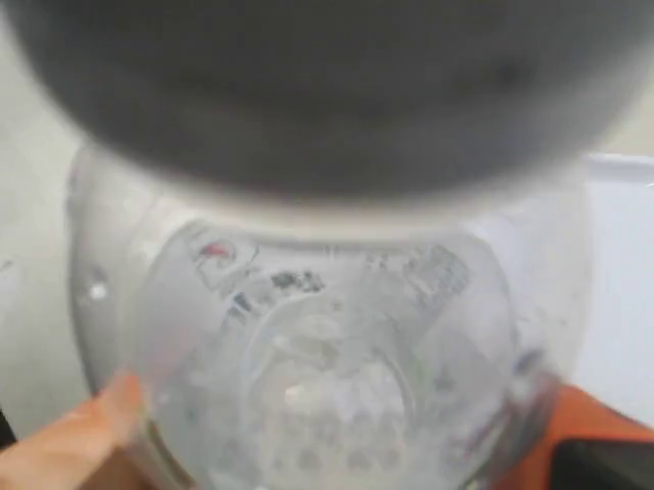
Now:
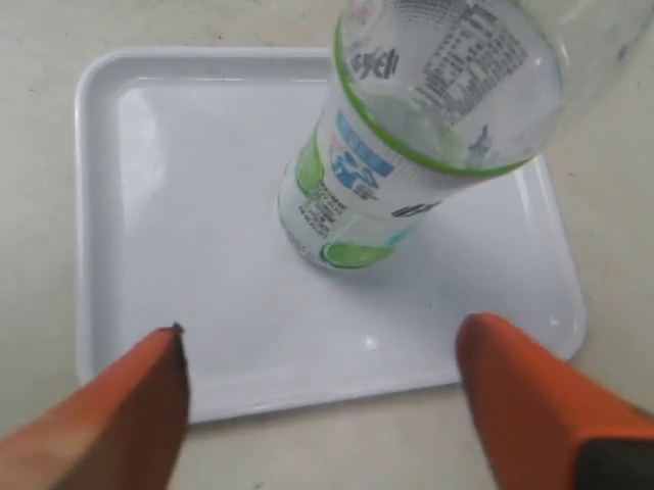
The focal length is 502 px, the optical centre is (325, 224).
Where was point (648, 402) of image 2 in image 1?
out of view
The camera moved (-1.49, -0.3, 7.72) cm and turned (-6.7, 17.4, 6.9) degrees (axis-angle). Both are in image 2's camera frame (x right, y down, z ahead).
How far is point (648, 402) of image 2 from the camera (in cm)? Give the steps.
Same point in image 1: out of view, so can't triangulate
Estimated depth ≈ 28.4 cm
